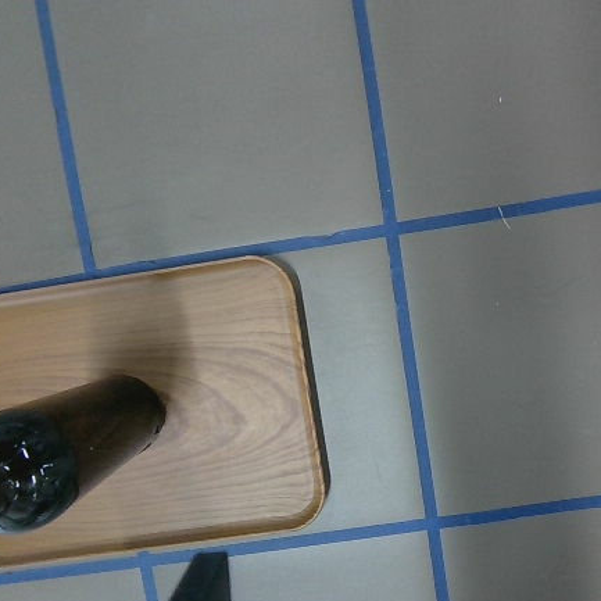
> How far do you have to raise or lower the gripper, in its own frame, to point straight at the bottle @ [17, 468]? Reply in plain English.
The gripper's vertical error to the bottle @ [17, 468], expressed in its own frame, is 3.6 centimetres down.
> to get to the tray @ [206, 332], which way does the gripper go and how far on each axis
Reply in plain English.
14.5 centimetres left, 2.2 centimetres up and 35.9 centimetres forward, relative to the hand.
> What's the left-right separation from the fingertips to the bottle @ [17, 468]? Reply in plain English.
It's 20.8 centimetres left.
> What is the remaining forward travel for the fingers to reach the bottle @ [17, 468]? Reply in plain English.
Around 19.1 centimetres to go.
